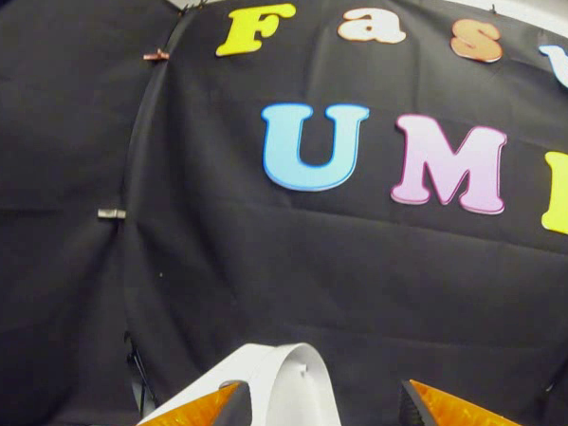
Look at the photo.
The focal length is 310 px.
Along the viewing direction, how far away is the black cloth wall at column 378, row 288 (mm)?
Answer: about 860 mm
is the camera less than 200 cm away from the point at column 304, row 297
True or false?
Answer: true
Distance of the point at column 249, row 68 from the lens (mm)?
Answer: about 1045 mm
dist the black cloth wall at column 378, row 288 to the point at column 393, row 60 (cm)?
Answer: about 89.3 cm
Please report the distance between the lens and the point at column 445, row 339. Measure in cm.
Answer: about 79.1 cm
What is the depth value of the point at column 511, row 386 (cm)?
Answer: about 70.6 cm
